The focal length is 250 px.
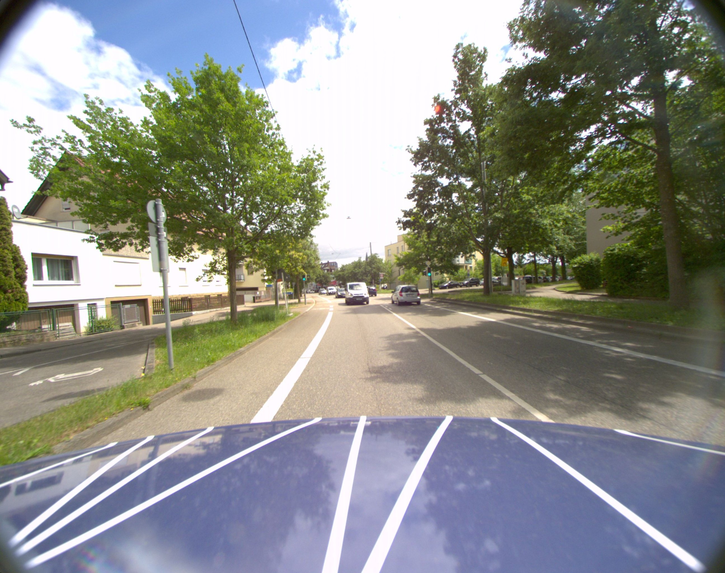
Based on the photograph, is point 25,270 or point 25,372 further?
point 25,270

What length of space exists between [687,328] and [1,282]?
2312cm

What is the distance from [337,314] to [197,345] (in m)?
8.80

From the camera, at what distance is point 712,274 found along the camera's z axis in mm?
10005

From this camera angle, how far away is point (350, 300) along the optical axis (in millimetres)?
21836

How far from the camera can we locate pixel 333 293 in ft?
179

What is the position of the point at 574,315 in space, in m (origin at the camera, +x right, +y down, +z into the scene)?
(7.61, 0.93, 9.18)

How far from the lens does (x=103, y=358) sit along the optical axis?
7846mm

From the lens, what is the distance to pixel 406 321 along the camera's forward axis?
1191cm

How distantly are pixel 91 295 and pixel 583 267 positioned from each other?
33.1 metres

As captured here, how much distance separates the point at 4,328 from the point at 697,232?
100ft

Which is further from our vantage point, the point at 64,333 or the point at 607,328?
the point at 64,333

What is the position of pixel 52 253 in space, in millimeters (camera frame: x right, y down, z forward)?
(-16330, -1873, 13353)

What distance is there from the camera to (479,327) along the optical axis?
31.8ft

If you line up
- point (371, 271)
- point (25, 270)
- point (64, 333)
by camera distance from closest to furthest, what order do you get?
point (25, 270) < point (64, 333) < point (371, 271)

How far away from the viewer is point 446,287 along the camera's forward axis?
46949 mm

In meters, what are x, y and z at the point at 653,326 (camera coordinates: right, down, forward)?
(7.52, 0.97, 6.60)

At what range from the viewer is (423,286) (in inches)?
2363

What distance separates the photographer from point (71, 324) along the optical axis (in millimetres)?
12607

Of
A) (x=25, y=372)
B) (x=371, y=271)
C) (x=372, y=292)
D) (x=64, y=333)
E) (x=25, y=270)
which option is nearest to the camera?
(x=25, y=372)

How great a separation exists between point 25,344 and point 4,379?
6.78m

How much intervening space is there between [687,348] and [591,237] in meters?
30.3

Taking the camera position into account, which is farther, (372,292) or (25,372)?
(372,292)
